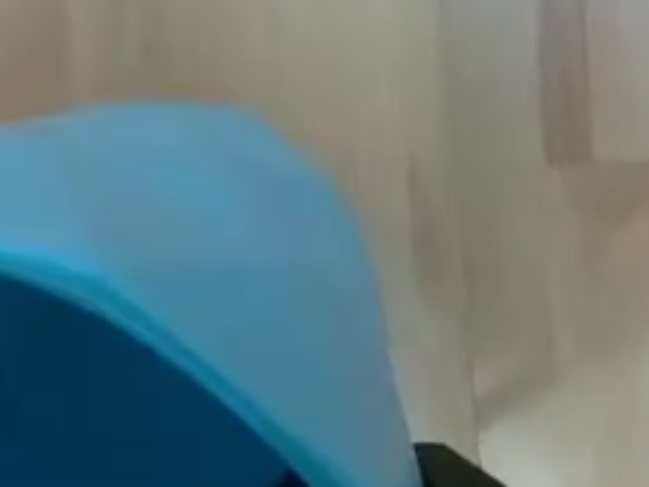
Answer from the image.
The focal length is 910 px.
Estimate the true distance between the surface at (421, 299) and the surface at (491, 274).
0.052 metres
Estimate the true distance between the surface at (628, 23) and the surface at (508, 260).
0.063 metres
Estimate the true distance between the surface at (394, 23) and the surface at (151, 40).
0.046 metres
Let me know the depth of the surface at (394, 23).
0.175 metres
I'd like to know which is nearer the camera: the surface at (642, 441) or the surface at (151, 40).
the surface at (151, 40)
